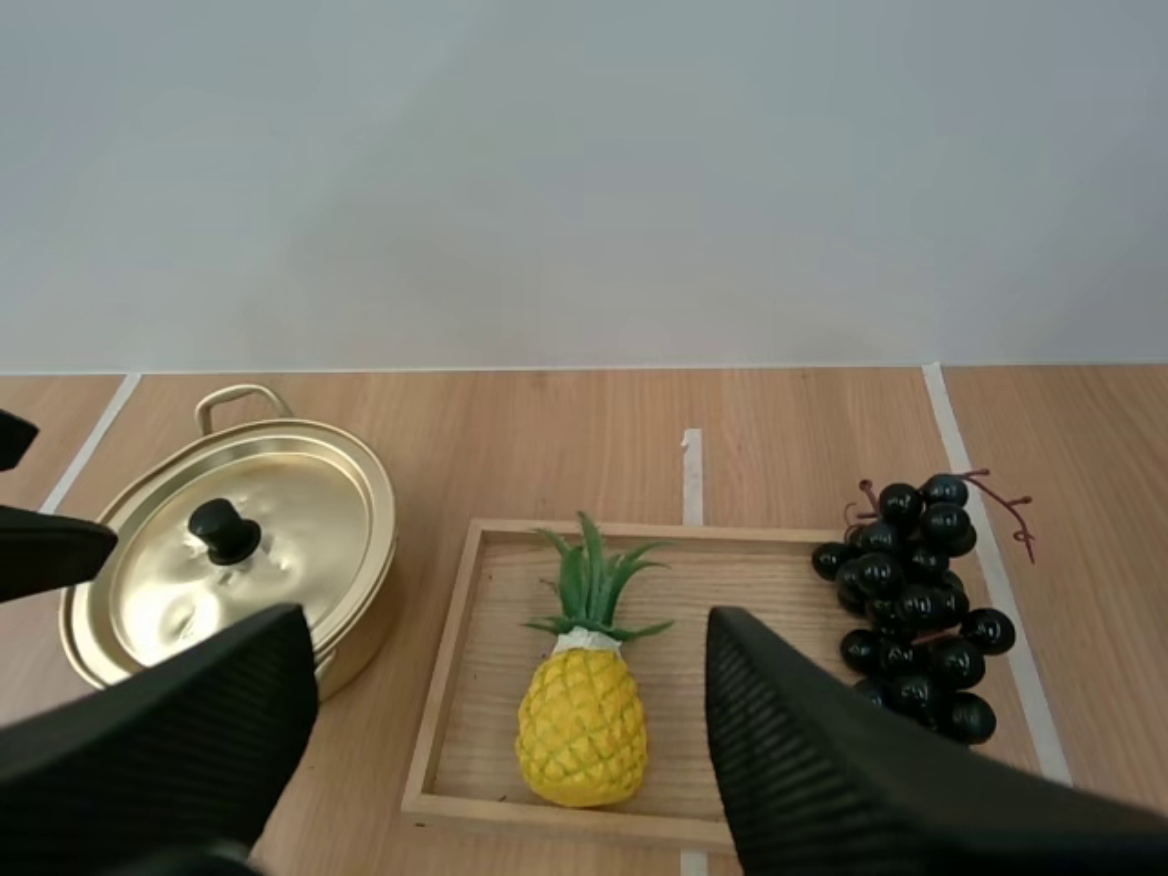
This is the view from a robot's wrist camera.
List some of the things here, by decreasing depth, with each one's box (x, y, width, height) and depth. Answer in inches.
gold metal pot: [60, 385, 336, 314]; 13.7 in
wooden tray: [403, 520, 457, 332]; 13.5 in
black grape bunch: [812, 469, 223, 276]; 12.5 in
yellow toy pineapple: [515, 513, 157, 295]; 11.5 in

